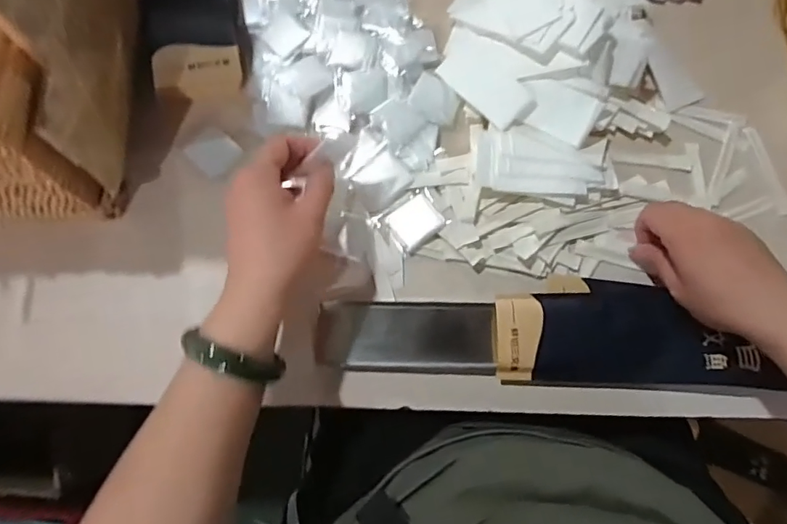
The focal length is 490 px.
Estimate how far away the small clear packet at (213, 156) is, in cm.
45.8
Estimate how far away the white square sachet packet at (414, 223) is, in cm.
44.1
